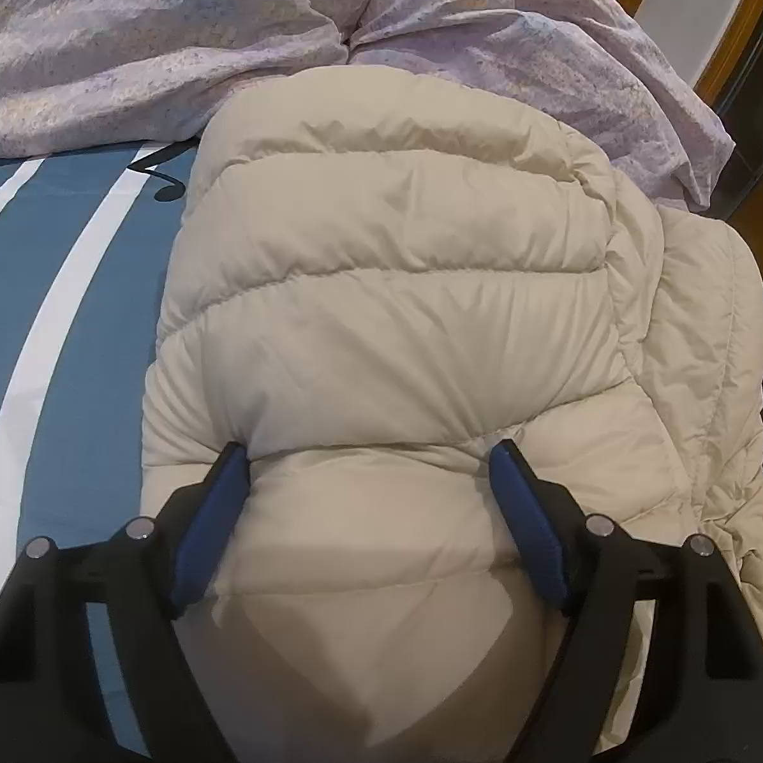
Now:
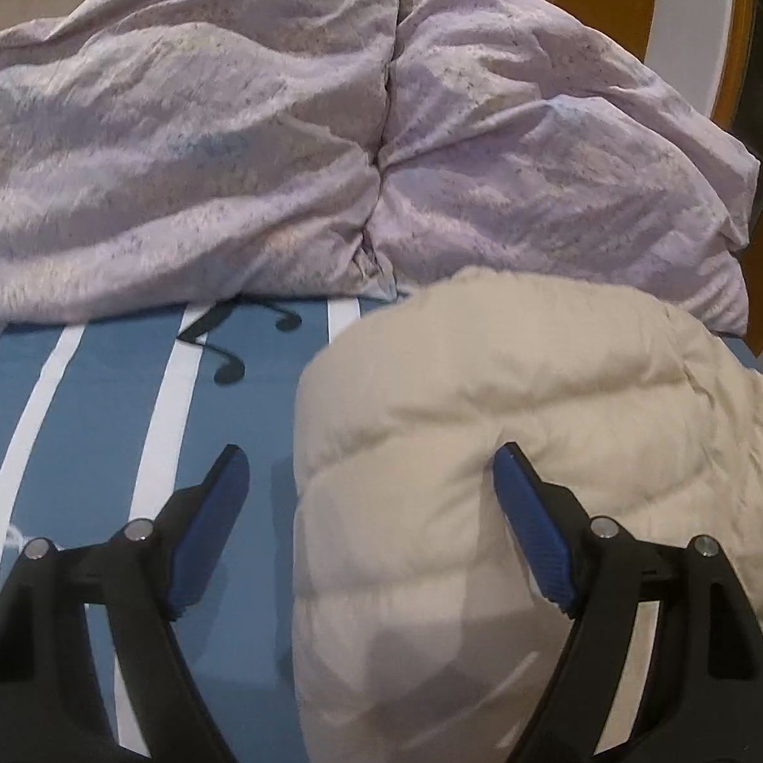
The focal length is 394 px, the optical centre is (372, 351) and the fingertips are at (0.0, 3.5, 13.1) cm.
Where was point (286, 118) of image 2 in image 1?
out of view
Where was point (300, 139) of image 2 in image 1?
[281, 5]
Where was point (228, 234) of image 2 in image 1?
[196, 75]
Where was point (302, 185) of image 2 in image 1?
[273, 45]
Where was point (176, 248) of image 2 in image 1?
[146, 85]
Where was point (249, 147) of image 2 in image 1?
[234, 5]
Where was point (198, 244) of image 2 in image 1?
[167, 82]
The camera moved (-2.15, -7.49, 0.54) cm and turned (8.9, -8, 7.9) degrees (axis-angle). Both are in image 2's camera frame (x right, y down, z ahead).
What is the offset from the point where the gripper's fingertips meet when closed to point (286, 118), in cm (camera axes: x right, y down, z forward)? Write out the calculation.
In image 1: out of view, so can't triangulate
Depth by eye ≈ 26.3 cm
Right of the camera ≈ -6.7 cm
Down from the camera ≈ -18.1 cm
Offset = (right, down, depth) - fingertips = (-6.7, -18.1, 26.3) - (0.0, 3.5, 13.1) = (-6.7, -21.6, 13.2) cm
Between the fingers? no
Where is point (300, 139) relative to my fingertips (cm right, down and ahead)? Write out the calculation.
In image 1: (281, 5)
Lens distortion: too large to triangulate
Depth by eye ≈ 28.2 cm
Right of the camera ≈ -5.9 cm
Down from the camera ≈ -17.2 cm
Offset = (right, down, depth) - fingertips = (-5.9, -17.2, 28.2) - (0.0, 3.5, 13.1) = (-5.9, -20.7, 15.1) cm
Between the fingers? no
